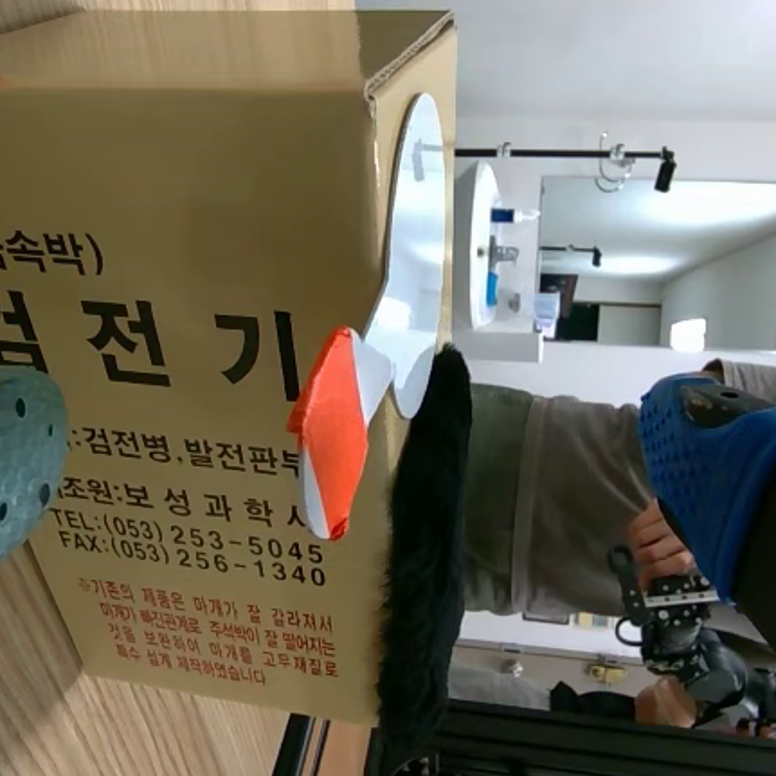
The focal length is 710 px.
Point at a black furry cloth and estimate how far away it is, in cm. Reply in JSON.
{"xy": [425, 568], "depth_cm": 16.1}
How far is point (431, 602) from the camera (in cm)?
16.8
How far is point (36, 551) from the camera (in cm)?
18.4
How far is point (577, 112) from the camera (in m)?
2.31
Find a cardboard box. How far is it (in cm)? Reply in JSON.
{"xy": [137, 200], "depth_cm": 12.3}
